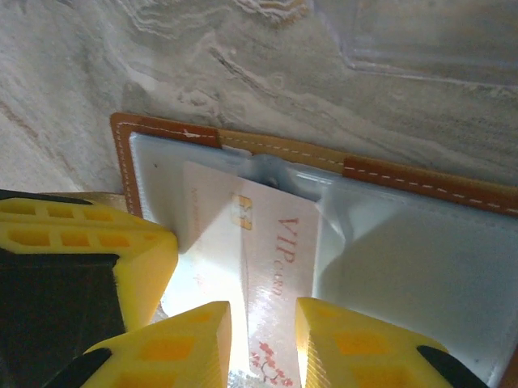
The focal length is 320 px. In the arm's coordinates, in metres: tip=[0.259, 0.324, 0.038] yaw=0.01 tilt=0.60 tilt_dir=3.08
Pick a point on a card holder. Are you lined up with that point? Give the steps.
Card holder: at (414, 255)
Spot straight below the gripper: (288, 286)
Offset right in the image ≈ 0.035 m
Offset up in the image ≈ 0.024 m
Image right, in the arm's axes = (cos(yaw), sin(yaw)) = (cos(0.01), sin(0.01)) = (1.000, 0.010)
Image up, in the arm's axes = (-sin(yaw), cos(yaw)) = (-0.010, 1.000)
Move = offset right × image right + offset up × image up = 0.035 × (1.000, 0.010) + 0.024 × (-0.010, 1.000) = (0.035, 0.024) m
New position = tip + move = (0.259, 0.324) + (0.035, 0.024) = (0.294, 0.348) m
Length of the move = √(0.035² + 0.024²) = 0.042 m
Lined up (within 0.02 m)? 0.042 ≥ 0.02, so no
